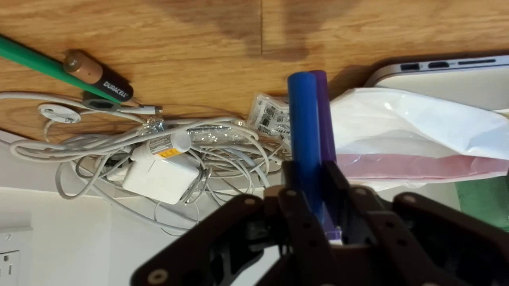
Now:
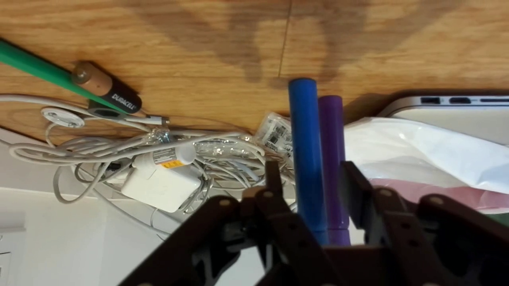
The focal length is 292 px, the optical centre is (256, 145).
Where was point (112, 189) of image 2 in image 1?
[114, 185]
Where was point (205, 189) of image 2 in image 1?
[203, 178]
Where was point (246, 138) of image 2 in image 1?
[239, 123]
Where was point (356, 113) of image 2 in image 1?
[341, 88]
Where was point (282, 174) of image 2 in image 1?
[278, 158]
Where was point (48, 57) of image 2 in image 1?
[39, 48]
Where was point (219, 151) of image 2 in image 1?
[214, 138]
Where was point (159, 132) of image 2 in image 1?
[153, 122]
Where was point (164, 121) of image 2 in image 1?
[157, 111]
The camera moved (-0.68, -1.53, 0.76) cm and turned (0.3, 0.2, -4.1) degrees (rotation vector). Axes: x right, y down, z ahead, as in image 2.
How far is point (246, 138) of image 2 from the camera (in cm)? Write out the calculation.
Match in image 1: (239, 123)
Lens distortion: small
Corrected for the turn = (239, 123) rotated by (-0.3, -0.2, 4.1) degrees = (240, 123)
Shift in y = 123 − 138 = -15 px
Pixels from centre = 123 − 145 = -22 px
Depth = (focal length × move down − pixels from centre × move ahead) ÷ shift = (292 × (-1.53) − (-22) × 0.76) ÷ (-15) = (-446.76 − (-16.72)) ÷ (-15) = -430.04 ÷ (-15) = 28.7 cm
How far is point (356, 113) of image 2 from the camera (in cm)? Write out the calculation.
Match in image 1: (341, 88)
Lens distortion: small
Corrected for the turn = (341, 88) rotated by (-0.3, -0.2, 4.1) degrees = (344, 96)
Shift in y = 96 − 113 = -17 px
Pixels from centre = 96 − 145 = -49 px
Depth = (focal length × move down − pixels from centre × move ahead) ÷ shift = (292 × (-1.53) − (-49) × 0.76) ÷ (-17) = (-446.76 − (-37.24)) ÷ (-17) = -409.52 ÷ (-17) = 24.1 cm
